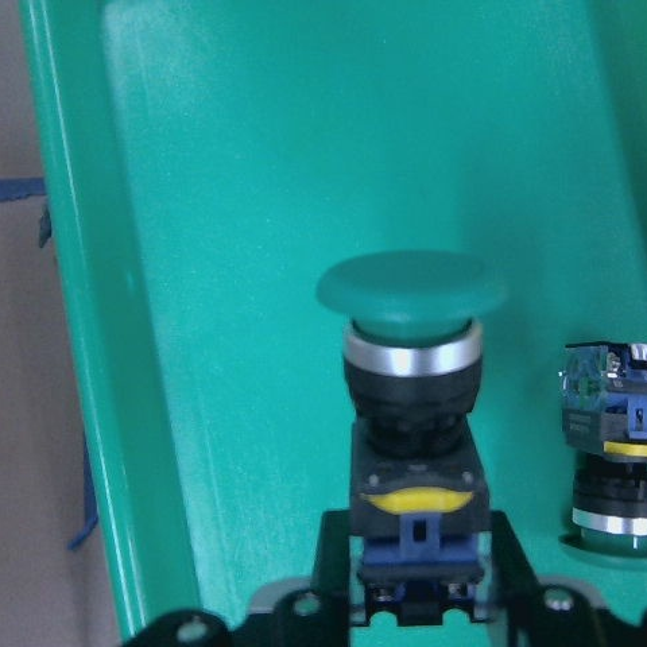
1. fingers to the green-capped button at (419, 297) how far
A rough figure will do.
Approx. 7 centimetres
